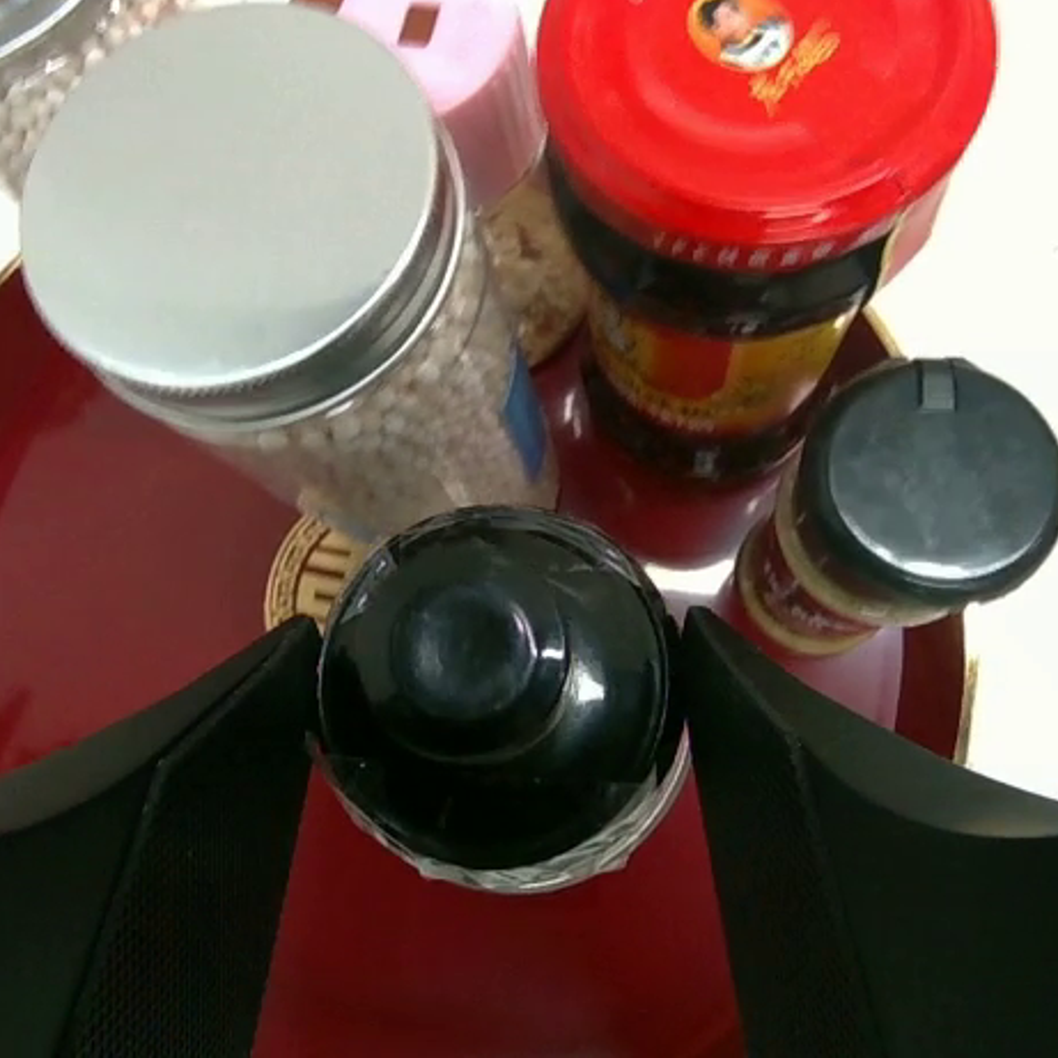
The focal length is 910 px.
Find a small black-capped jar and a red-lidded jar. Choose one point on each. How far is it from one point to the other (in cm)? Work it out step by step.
Small black-capped jar: at (506, 724), depth ≈ 11.6 cm
Red-lidded jar: at (760, 118), depth ≈ 12.5 cm
Difference across the image ≈ 8.9 cm
Depth difference = 12.5 - 11.6 = 0.9 cm
Total distance = √(difference across the image² + depth difference²) = √(8.9² + 0.9²) = 8.9 cm
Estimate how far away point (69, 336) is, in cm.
11.4
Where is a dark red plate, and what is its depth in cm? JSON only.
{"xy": [56, 563], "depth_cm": 27.1}
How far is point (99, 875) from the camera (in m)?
0.074
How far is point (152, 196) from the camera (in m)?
0.116
